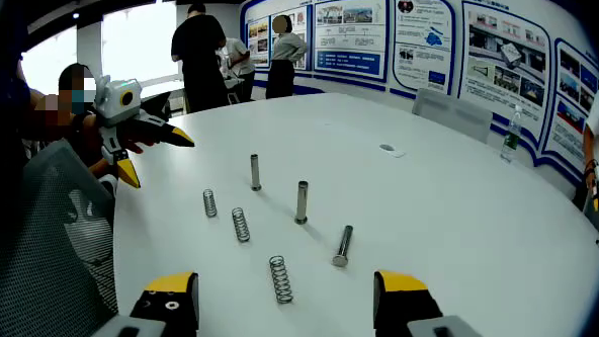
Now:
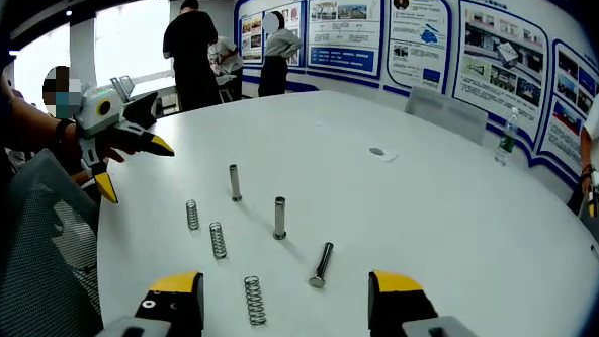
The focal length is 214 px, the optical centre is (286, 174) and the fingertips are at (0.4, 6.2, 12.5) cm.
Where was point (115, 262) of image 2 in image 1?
[133, 248]
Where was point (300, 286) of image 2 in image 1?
[322, 266]
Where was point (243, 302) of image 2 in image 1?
[269, 281]
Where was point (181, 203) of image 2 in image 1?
[198, 193]
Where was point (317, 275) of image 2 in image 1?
[339, 255]
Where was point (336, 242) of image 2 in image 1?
[354, 225]
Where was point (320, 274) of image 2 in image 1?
[342, 254]
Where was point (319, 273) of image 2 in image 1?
[341, 253]
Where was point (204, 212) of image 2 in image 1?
[222, 200]
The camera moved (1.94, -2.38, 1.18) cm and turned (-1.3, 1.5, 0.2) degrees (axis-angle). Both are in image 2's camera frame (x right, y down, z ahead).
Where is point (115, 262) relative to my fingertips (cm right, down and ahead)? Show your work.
Match in image 1: (133, 248)
Lens distortion: too large to triangulate
Depth ~ 19.5 cm
Right of the camera ~ -22.1 cm
Down from the camera ~ 11.4 cm
Offset = (right, down, depth) - fingertips = (-22.1, 11.4, 19.5) - (0.4, 6.2, 12.5) = (-22.5, 5.2, 7.0) cm
Would closing now pinch that exact spot? no
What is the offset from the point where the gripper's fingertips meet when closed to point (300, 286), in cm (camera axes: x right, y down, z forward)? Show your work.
Match in image 1: (322, 266)
Lens distortion: too large to triangulate
Depth ~ 20.0 cm
Right of the camera ~ 1.4 cm
Down from the camera ~ 11.6 cm
Offset = (right, down, depth) - fingertips = (1.4, 11.6, 20.0) - (0.4, 6.2, 12.5) = (1.0, 5.4, 7.5) cm
Would closing now pinch that exact spot? no
